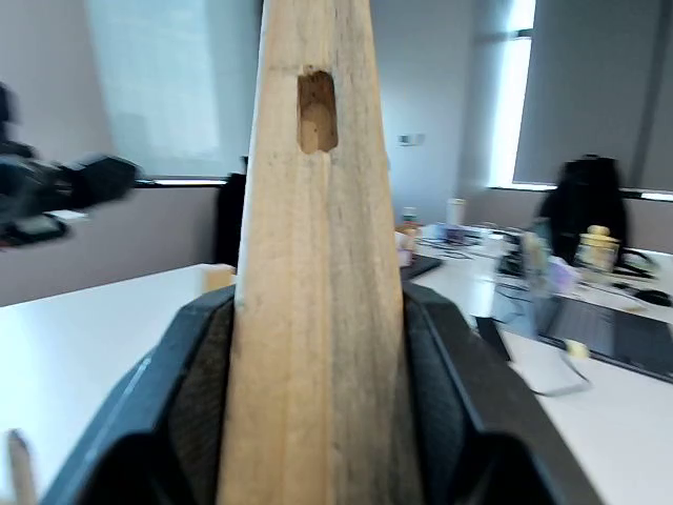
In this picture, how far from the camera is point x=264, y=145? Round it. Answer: 4 inches
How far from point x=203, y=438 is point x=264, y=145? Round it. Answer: 3 inches
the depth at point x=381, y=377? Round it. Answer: 3 inches
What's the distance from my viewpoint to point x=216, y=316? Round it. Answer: 3 inches
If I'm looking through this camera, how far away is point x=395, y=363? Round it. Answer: 3 inches
